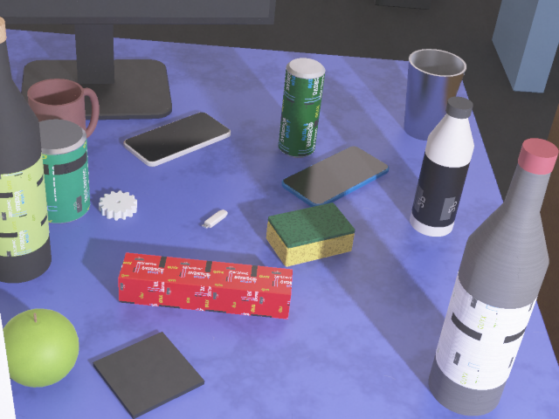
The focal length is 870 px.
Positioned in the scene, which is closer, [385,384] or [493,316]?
[493,316]

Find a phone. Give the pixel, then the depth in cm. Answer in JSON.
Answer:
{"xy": [176, 139], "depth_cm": 123.4}

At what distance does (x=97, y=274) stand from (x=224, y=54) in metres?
0.580

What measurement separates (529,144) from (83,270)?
20.91 inches

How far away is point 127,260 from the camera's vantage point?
97.4 cm

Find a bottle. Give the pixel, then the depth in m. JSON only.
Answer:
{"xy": [444, 171], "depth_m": 1.060}

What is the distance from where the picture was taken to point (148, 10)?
1266mm

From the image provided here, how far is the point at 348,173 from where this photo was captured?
1.203 meters

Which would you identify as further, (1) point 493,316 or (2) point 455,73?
(2) point 455,73

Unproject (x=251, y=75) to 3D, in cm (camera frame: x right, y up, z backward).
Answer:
(-4.5, 21.7, -141.7)

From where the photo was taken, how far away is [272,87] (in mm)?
1391

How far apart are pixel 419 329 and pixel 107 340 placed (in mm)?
344

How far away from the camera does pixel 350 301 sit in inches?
39.72

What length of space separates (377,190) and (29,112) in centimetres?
49.5

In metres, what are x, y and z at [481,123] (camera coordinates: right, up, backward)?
(0.606, 0.258, -2.620)

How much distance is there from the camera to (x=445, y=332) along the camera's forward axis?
2.827 ft

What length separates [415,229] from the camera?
1.128 metres

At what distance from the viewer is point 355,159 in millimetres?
1232

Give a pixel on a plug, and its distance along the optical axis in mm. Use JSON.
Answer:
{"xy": [215, 219], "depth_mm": 1098}

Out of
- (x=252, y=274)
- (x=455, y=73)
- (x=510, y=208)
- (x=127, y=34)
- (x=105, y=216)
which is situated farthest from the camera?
(x=127, y=34)
